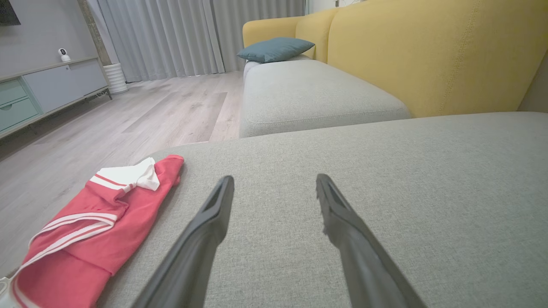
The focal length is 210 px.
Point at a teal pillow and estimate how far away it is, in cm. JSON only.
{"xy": [274, 49], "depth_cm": 159.7}
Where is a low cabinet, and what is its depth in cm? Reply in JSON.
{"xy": [47, 90], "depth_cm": 171.7}
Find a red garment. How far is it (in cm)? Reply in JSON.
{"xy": [94, 227], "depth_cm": 22.5}
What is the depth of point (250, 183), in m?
0.32
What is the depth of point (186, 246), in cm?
6.6
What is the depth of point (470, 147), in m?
0.34
